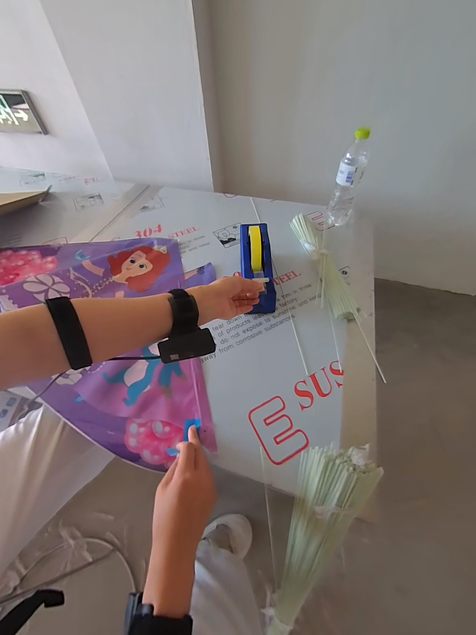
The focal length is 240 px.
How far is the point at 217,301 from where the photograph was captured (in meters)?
0.37

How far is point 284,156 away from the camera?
3.032 feet

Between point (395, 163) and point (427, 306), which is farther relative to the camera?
point (427, 306)

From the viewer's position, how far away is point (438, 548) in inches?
25.33

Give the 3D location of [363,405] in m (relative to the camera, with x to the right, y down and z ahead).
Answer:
(0.215, 0.151, 0.420)

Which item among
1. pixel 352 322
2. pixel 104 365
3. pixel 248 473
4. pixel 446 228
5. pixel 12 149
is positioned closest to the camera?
pixel 248 473

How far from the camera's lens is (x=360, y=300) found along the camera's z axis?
55.7 cm

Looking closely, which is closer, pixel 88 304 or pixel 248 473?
pixel 88 304

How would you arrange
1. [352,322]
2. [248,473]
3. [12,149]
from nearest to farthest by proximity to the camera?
1. [248,473]
2. [352,322]
3. [12,149]

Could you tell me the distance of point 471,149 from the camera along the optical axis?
880 mm

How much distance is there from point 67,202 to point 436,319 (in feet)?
5.17

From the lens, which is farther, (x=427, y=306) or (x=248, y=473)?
(x=427, y=306)

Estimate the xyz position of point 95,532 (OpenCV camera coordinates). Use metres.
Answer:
(-0.400, 0.603, 0.685)

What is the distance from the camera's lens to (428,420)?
0.86 meters

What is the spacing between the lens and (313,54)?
1.947 ft

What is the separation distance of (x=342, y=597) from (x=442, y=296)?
46.95 inches

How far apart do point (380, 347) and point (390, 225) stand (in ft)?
1.91

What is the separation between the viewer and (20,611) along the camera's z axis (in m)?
0.30

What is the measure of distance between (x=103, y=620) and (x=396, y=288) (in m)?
1.49

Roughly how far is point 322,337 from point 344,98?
2.419 ft

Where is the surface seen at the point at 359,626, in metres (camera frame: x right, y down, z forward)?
(0.292, 0.740, 0.586)

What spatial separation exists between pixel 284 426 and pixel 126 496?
0.64m

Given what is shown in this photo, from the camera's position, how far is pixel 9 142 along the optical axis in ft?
5.12
